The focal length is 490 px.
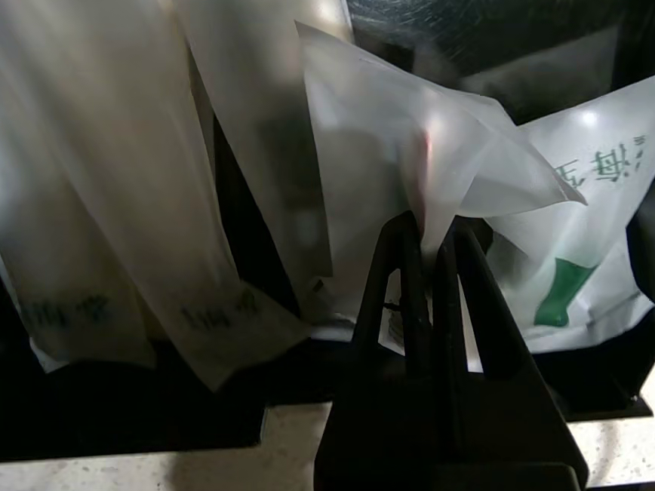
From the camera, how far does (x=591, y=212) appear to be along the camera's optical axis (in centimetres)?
12.7

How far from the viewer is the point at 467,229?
4.57 inches

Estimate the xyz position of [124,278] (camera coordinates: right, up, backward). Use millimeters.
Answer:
(-57, -9, -148)

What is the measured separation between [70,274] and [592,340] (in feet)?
0.527

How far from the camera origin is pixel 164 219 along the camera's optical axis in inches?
5.16

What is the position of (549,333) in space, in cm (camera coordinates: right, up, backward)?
(7.2, -2.9, -15.2)

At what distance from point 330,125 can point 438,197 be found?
29 mm

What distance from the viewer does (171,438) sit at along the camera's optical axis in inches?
5.75

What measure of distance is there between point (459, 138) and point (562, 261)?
54 mm

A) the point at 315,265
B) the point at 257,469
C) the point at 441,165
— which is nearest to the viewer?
the point at 441,165

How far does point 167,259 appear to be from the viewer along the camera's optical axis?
13.6 cm

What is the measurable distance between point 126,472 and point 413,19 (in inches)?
8.30

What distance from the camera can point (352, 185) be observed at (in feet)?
0.402

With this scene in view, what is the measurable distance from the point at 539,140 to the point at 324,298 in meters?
0.077

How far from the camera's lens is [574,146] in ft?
0.389

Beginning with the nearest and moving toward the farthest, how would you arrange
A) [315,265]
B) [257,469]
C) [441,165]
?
[441,165] < [315,265] < [257,469]

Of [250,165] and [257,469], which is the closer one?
[250,165]

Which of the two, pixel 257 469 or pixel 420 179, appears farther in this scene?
pixel 257 469

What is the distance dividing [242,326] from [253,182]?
0.147 feet

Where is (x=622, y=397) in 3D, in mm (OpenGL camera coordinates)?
(97, -50, -151)

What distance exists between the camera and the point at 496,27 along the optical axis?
12.7cm

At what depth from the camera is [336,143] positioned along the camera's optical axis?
11.6 cm
